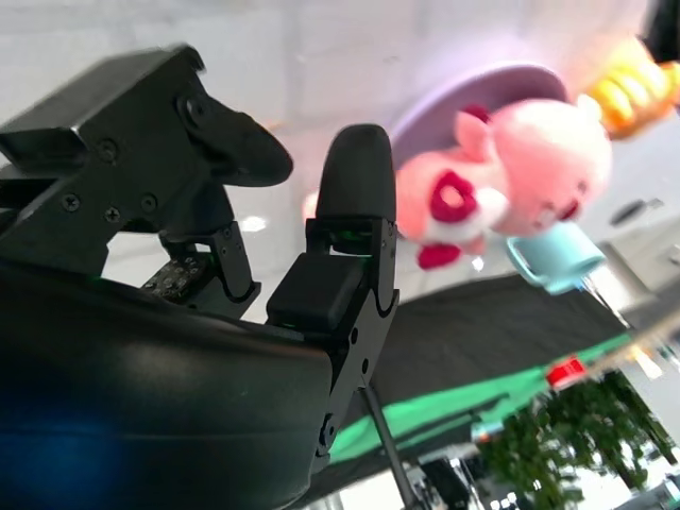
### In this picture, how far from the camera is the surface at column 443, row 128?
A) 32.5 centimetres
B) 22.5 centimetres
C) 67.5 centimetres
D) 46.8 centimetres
A

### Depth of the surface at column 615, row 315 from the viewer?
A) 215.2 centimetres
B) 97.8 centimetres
B

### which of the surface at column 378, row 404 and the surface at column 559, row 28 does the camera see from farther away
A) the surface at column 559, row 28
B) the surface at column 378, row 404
B

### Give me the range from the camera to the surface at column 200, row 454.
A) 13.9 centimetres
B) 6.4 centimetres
B

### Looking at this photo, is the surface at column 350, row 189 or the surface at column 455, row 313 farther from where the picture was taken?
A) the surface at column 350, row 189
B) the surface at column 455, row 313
B

